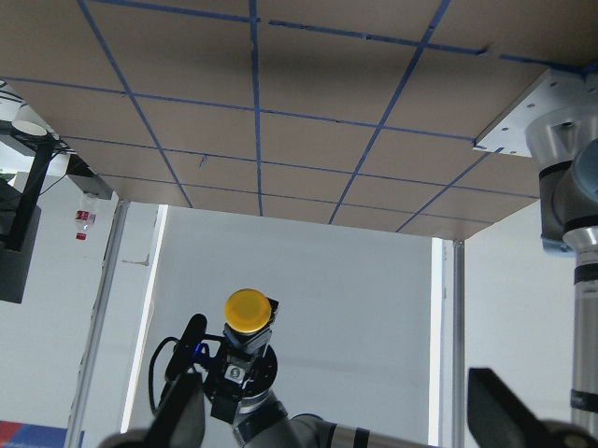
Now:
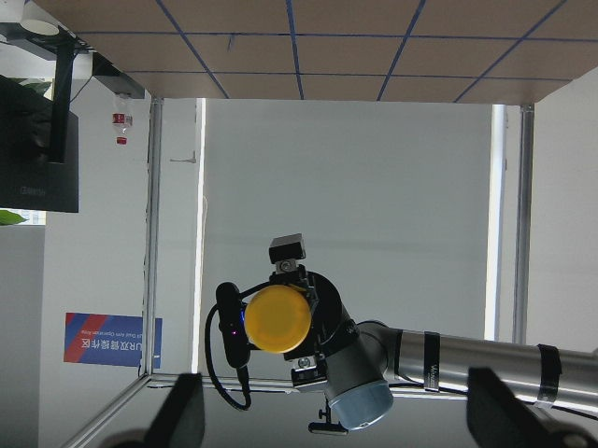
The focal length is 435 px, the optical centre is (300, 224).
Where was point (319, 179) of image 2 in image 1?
[270, 292]
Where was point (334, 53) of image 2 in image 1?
[292, 180]
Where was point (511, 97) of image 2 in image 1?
[445, 232]
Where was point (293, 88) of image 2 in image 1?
[254, 205]
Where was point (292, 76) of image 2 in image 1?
[254, 195]
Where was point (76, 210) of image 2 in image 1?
[19, 300]
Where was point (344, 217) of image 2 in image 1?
[291, 332]
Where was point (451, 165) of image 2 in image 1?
[396, 290]
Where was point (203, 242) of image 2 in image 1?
[143, 348]
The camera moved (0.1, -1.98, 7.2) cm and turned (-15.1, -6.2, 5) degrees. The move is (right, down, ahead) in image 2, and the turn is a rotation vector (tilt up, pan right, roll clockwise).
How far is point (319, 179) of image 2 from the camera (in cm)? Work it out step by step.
In image 1: (270, 292)
Lens distortion: small
Corrected for the turn = (270, 292) rotated by (15.1, 6.2, -5) degrees = (318, 177)
Disparity in y = 177 - 179 = -2 px, too small to triangulate
Depth: about 252.5 cm
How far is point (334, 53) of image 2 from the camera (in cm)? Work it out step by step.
In image 1: (292, 180)
Lens distortion: small
Corrected for the turn = (292, 180) rotated by (15.1, 6.2, -5) degrees = (331, 57)
Disparity in y = 57 - 53 = 4 px, too small to triangulate
Depth: about 101.7 cm
